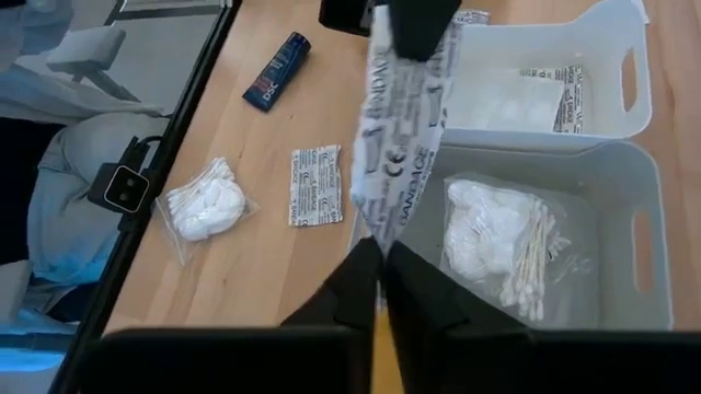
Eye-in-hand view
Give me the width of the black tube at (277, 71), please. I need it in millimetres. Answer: 34 millimetres.
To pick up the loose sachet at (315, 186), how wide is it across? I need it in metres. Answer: 0.055 metres.
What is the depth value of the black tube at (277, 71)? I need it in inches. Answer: 17.0 inches.
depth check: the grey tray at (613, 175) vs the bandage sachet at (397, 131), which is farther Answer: The grey tray.
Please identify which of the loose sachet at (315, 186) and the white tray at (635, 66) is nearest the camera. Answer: The white tray.
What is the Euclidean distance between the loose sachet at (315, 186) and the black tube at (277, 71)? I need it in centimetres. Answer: 16.1 centimetres.
